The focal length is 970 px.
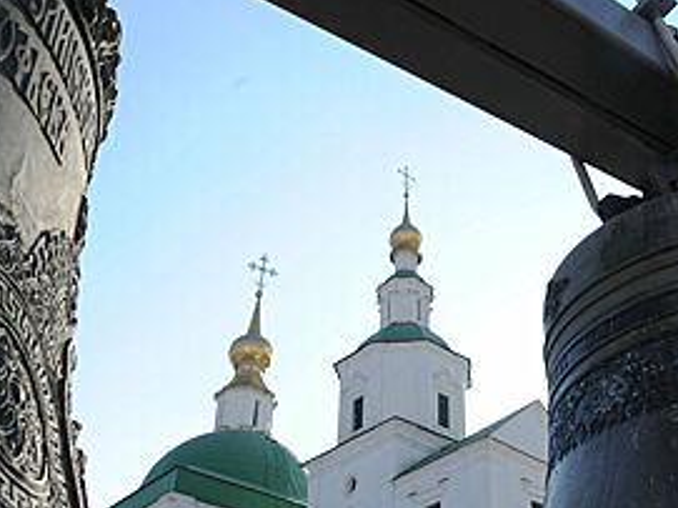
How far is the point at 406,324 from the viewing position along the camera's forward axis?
25259 mm

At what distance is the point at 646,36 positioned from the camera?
2402 mm

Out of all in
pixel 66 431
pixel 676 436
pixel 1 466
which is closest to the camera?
pixel 1 466

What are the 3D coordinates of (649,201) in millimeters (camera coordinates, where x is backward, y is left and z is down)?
(-2139, -704, -120)

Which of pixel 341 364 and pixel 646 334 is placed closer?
pixel 646 334

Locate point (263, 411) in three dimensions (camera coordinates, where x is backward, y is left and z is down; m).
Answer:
(-30.07, 2.27, 4.90)

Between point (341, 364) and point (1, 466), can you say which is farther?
point (341, 364)

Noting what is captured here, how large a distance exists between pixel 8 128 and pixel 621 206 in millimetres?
1641

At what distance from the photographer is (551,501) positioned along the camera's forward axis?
194cm

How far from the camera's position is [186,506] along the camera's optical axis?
25.6 metres

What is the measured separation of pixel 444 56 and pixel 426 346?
22.1m

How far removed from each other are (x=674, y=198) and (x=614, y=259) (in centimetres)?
19

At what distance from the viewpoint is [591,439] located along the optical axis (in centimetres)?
191

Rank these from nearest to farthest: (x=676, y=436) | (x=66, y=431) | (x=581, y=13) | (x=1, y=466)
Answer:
(x=1, y=466) < (x=66, y=431) < (x=676, y=436) < (x=581, y=13)

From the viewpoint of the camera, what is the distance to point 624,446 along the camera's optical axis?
1799 mm

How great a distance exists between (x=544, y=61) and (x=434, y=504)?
20.5 m

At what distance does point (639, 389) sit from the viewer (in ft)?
6.11

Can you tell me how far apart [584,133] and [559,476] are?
98 cm

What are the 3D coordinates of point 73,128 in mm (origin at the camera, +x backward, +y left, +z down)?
(-1217, 316, -149)

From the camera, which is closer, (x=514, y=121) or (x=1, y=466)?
(x=1, y=466)

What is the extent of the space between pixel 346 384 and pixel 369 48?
76.8 ft

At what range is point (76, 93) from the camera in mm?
1225

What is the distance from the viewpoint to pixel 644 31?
94.6 inches
